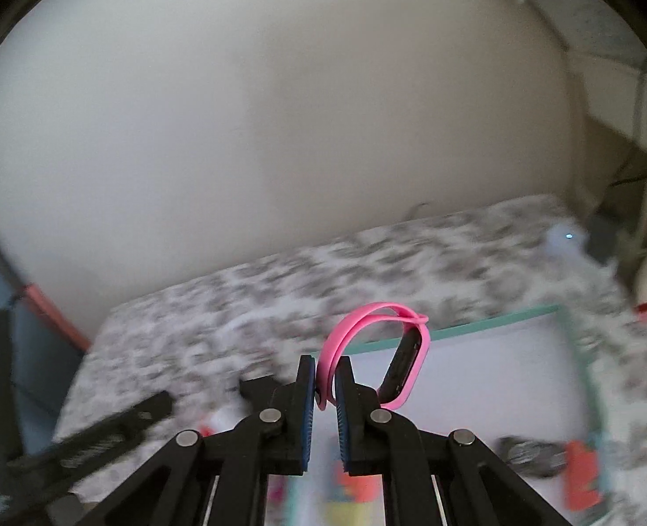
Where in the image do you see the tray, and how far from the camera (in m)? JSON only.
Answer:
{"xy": [493, 360], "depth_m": 0.229}

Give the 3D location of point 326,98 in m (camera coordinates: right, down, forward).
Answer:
(0.006, -0.265, 0.379)

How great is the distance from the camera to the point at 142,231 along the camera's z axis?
57.8 centimetres

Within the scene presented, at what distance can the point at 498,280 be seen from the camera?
300 millimetres

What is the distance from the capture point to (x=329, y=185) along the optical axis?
18.73 inches

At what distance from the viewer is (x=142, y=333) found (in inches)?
21.31

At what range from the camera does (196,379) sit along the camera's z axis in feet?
1.184

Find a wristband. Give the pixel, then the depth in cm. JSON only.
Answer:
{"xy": [374, 356], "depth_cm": 28.5}

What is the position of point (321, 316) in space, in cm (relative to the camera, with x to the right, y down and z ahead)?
(-0.3, 7.3, 36.7)

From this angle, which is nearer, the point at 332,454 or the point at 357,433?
the point at 357,433

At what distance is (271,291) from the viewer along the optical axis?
1.502ft

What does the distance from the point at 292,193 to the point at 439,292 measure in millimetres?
314

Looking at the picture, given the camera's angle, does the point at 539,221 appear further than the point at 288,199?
No

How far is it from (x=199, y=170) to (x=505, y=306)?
1.823ft

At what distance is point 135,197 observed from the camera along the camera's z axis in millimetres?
514

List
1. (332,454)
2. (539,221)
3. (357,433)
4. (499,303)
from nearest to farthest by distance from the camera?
(357,433) → (332,454) → (499,303) → (539,221)

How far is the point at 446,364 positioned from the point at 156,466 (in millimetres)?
273

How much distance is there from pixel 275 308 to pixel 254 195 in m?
0.226

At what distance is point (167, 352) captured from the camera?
0.449m
